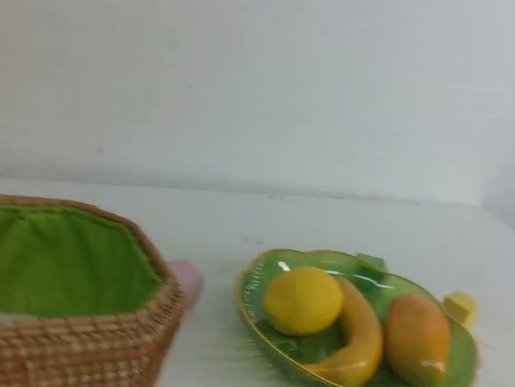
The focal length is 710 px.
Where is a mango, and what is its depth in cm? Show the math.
Position in the image: (418, 331)
Endpoints: (385, 341), (449, 341)
Apparent size = 449 - 385 = 64 px
Real size ≈ 5.8 cm
Distance = focal length × real size / apparent size = 710 × 5.8 / 64 = 64.3 cm
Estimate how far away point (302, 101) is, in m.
0.92
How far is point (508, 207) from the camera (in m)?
1.21
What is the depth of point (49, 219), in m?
0.51
